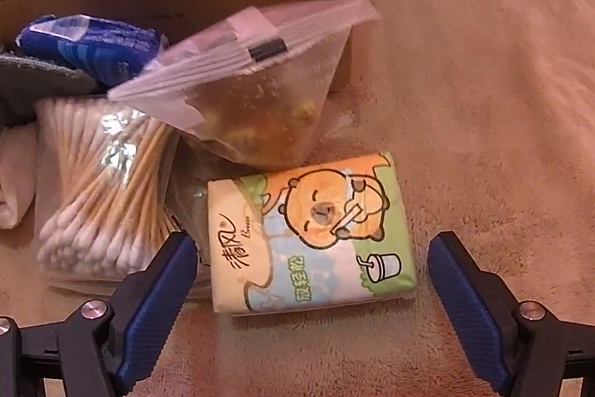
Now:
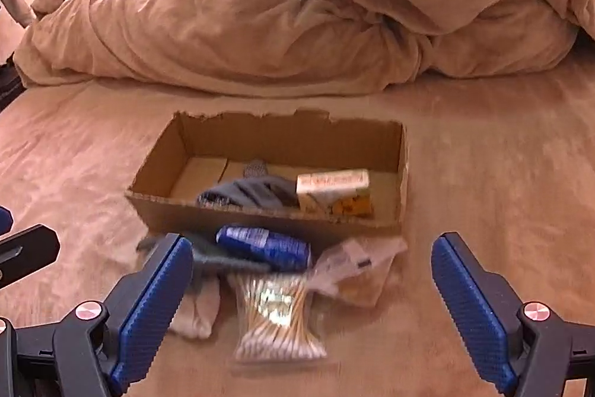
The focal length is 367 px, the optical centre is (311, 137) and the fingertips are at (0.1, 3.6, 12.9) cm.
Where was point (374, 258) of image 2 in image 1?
[292, 39]
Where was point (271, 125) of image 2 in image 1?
out of view
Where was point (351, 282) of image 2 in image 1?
[240, 101]
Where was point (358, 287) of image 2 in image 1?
[257, 118]
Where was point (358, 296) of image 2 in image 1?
[260, 141]
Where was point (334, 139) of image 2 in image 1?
out of view
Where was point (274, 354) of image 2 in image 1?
[97, 265]
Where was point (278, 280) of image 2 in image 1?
[110, 111]
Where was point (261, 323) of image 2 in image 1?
[74, 197]
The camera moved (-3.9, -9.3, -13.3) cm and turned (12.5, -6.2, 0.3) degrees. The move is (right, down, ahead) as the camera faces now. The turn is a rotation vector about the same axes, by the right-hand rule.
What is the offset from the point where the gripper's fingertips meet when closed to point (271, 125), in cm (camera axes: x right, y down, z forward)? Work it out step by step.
In image 1: out of view, so can't triangulate
Depth ≈ 38.1 cm
Right of the camera = (x − centre x) × depth / focal length = (271 − 311) × 38.1 / 367 = -4.2 cm
Down from the camera = (y − centre y) × depth / focal length = (125 − 137) × 38.1 / 367 = -1.2 cm
Offset = (right, down, depth) − fingertips = (-4.2, -1.2, 38.1) − (0.1, 3.6, 12.9) = (-4.3, -4.8, 25.2) cm
Between the fingers? no
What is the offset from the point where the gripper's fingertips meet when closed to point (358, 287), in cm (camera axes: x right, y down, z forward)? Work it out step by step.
In image 1: (257, 118)
Lens distortion: too large to triangulate
Depth ≈ 24.0 cm
Right of the camera ≈ 3.2 cm
Down from the camera ≈ 10.5 cm
Offset = (right, down, depth) − fingertips = (3.2, 10.5, 24.0) − (0.1, 3.6, 12.9) = (3.1, 6.9, 11.1) cm
Between the fingers? no
